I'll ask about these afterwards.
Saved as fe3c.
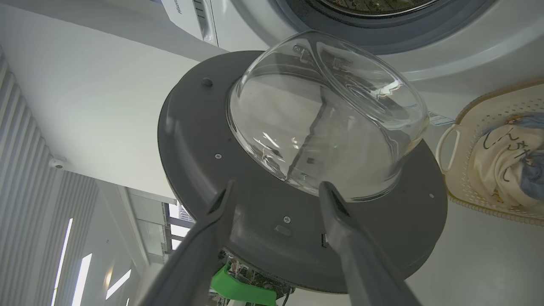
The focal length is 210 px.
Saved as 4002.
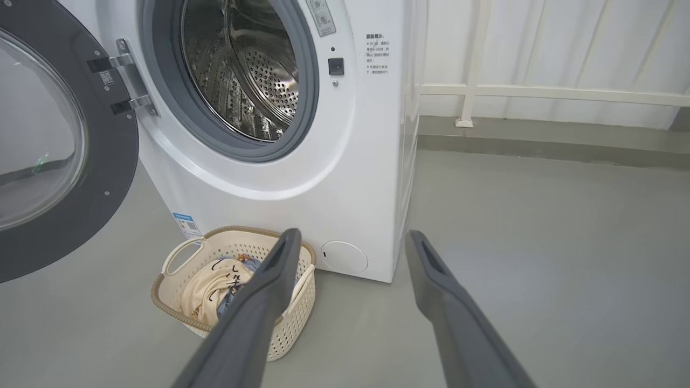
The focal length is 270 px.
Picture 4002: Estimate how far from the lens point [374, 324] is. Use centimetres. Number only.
51.3
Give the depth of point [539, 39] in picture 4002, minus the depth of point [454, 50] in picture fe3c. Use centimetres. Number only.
55.3
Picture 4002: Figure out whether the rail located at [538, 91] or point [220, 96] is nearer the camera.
point [220, 96]
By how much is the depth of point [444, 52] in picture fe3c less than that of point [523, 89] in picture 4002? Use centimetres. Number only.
61.8
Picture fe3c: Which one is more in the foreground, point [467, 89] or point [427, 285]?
point [467, 89]
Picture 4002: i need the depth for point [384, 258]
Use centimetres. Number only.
52.0
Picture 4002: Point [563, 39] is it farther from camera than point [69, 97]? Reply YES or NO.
YES.
